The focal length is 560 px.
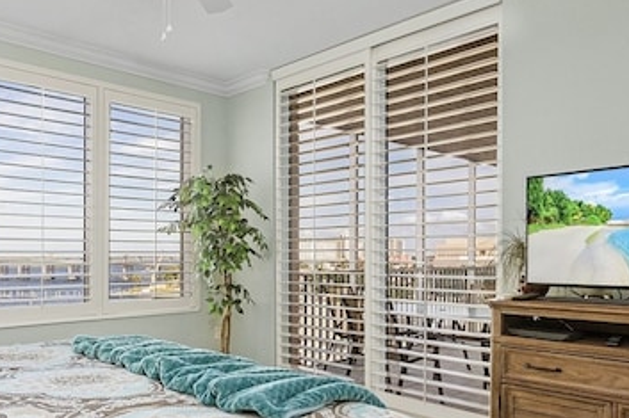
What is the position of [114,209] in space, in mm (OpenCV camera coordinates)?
(-1543, 5, 4223)

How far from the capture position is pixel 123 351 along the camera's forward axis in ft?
7.02

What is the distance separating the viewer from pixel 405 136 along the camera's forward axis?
3862mm

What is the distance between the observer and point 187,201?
14.4 feet

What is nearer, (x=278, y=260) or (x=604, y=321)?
(x=604, y=321)

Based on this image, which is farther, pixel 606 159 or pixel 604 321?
pixel 606 159

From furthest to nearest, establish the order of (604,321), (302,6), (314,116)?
(314,116)
(302,6)
(604,321)

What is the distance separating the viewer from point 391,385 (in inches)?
150

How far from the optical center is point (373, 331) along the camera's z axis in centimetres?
390

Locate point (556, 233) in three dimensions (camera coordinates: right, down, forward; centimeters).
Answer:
(114, 13, 279)

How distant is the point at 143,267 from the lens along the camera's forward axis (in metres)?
4.38

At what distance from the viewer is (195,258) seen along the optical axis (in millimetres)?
4712

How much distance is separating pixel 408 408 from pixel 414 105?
2.00m

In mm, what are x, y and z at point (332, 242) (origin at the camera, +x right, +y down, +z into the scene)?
(122, 265, 4248)

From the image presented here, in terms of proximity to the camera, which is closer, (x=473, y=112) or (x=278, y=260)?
(x=473, y=112)

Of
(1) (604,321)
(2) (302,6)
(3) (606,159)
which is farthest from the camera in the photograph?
(2) (302,6)

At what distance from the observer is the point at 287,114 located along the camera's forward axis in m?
4.69

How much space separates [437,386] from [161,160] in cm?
274

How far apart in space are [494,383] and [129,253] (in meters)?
2.84

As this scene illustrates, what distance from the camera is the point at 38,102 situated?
387 centimetres

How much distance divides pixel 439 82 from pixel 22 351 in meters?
2.87

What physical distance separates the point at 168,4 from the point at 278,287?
7.47 feet

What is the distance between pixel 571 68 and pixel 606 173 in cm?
74
